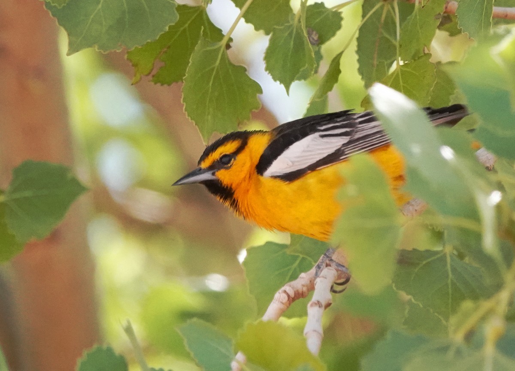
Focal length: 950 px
the bullock's oriole physical width (centimetres) = 6.1
the bullock's oriole depth from viewpoint (centimetres) = 48.2
